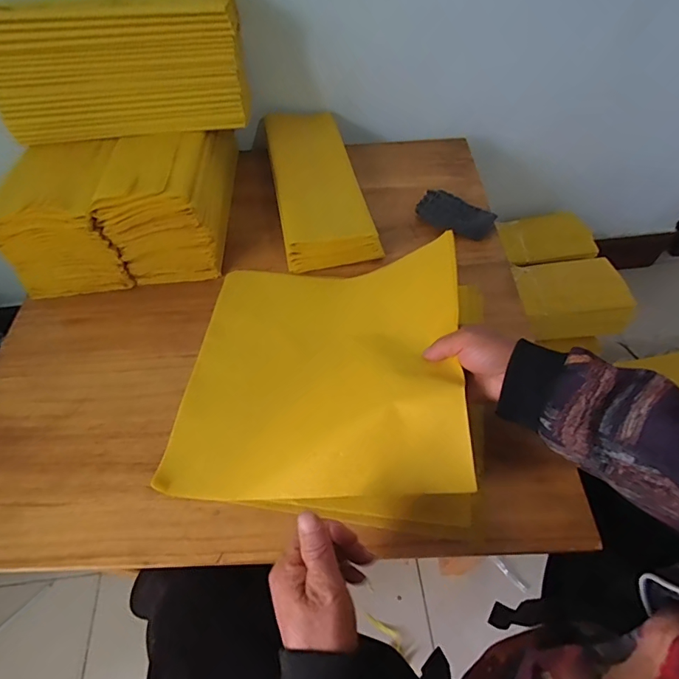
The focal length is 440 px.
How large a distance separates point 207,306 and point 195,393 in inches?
5.13

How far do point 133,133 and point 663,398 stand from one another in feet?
2.217

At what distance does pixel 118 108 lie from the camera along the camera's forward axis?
0.578 metres

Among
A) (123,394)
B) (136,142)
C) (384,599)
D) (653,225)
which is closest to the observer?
(123,394)

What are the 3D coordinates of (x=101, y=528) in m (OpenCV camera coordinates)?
(-0.233, 0.184, 0.427)

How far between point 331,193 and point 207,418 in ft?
1.148

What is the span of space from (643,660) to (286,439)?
1.012ft

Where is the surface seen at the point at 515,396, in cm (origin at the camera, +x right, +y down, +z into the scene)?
(15.5, 5.0, 38.4)

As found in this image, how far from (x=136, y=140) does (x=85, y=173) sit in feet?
0.300

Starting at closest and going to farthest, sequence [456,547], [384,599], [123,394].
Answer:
1. [456,547]
2. [123,394]
3. [384,599]

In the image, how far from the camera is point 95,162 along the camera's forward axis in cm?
55.3

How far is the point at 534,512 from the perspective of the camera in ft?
1.360

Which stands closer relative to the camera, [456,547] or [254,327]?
[456,547]

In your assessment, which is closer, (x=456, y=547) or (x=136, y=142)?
(x=456, y=547)

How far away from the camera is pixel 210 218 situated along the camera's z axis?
568mm

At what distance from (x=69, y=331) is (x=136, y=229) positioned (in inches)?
6.40

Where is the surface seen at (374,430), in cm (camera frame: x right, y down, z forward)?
(3.2, 8.4, 40.4)

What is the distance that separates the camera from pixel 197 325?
0.560 m

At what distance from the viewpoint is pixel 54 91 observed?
559 mm

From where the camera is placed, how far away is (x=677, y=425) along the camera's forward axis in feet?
1.035

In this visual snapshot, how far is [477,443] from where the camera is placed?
1.477 feet

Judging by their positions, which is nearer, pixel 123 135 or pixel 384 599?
pixel 123 135

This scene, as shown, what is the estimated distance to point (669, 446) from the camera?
0.314 meters
